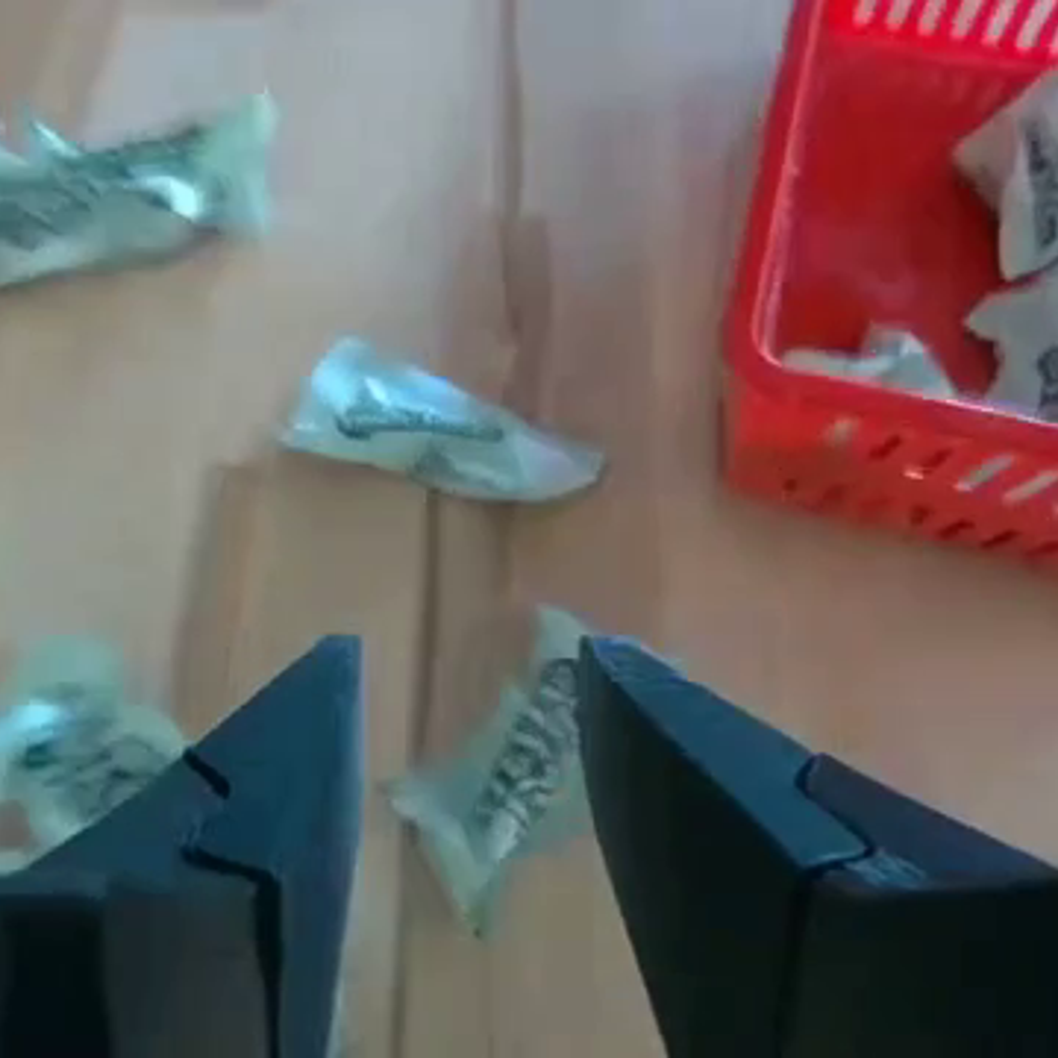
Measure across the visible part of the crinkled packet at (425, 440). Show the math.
Actual size ≈ 5.4 cm
Endpoints: (306, 384), (551, 499)
Size in pixels = √((551 - 306)² + (499 - 384)²) = 271 px
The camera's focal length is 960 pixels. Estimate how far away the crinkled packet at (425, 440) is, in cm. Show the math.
Depth = focal length × actual size / size in pixels = 960 × 5.4 / 271 = 19.1 cm
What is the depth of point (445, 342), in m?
0.198
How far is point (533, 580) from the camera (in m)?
0.176
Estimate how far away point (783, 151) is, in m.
0.140
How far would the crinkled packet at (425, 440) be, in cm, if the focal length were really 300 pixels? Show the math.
Depth = focal length × actual size / size in pixels = 300 × 5.4 / 271 = 6.0 cm
